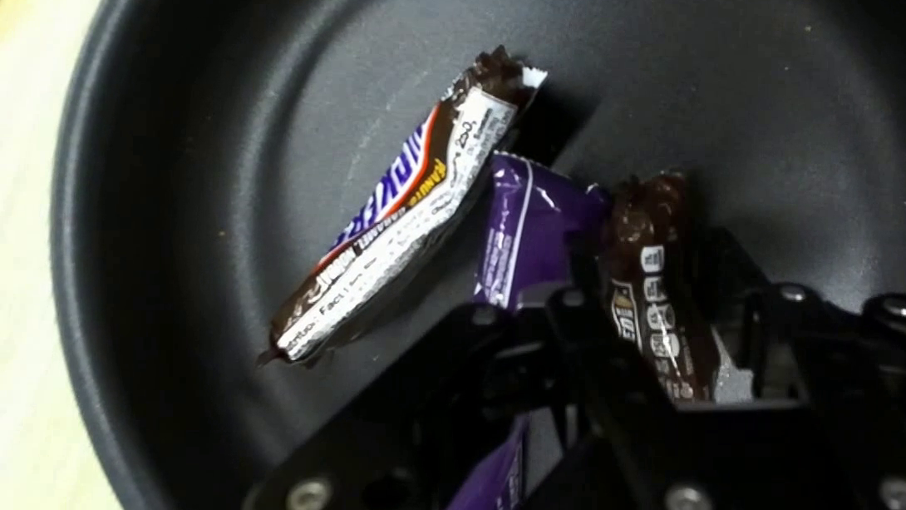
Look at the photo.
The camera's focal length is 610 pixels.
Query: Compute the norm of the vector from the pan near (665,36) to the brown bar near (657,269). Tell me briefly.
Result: 7.8 centimetres or so.
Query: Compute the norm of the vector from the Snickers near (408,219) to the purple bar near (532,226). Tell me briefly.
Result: 4.3 centimetres or so.
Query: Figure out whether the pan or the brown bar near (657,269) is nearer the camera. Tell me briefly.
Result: The brown bar, it seems.
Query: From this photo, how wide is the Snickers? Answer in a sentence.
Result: My estimate is 2.8 centimetres.
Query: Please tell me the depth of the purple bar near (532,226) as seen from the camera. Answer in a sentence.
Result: It's about 17.3 centimetres away.
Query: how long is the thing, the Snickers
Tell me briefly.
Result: 12.4 centimetres end to end.
